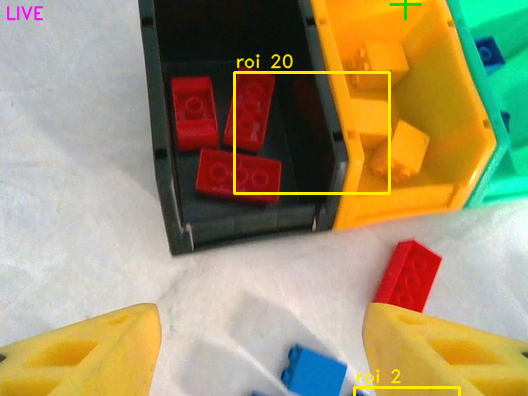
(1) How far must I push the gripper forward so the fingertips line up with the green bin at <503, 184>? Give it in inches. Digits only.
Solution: 7.2
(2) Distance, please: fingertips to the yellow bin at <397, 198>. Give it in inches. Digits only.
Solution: 7.6
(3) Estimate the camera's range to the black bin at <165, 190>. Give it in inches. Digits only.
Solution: 7.3
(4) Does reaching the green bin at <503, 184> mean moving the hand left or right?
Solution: right
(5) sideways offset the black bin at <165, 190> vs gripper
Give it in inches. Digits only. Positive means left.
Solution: 2.1
